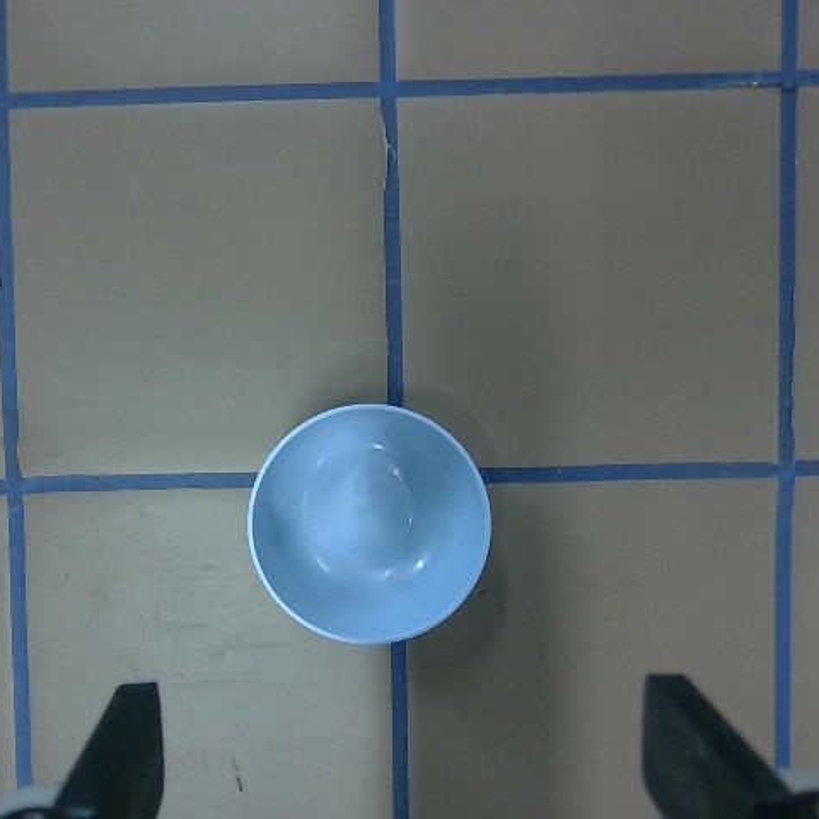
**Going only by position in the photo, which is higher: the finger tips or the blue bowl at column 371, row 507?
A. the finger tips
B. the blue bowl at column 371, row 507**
B.

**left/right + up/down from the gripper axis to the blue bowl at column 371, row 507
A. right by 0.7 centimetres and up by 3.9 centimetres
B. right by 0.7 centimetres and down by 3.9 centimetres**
B.

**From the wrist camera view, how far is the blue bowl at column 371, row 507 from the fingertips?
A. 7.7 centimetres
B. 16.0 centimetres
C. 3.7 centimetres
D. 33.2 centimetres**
D.

